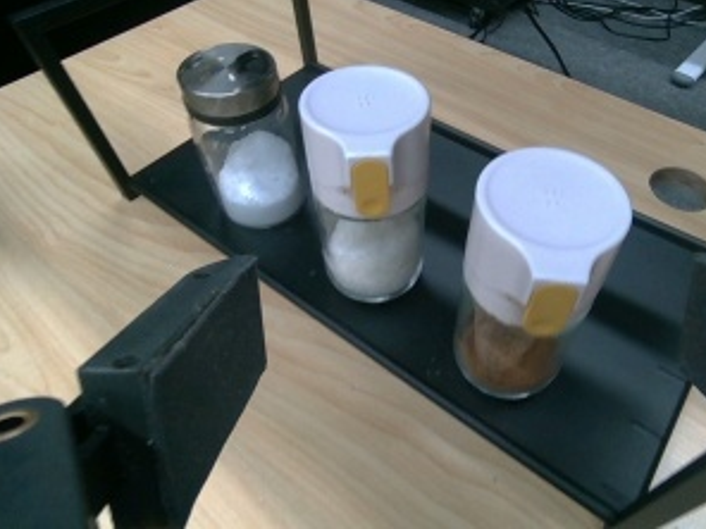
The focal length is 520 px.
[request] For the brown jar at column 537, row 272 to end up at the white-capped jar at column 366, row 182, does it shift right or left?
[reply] left
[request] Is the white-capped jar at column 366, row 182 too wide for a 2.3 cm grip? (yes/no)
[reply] yes
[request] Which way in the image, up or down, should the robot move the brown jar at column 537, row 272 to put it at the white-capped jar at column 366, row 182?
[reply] up
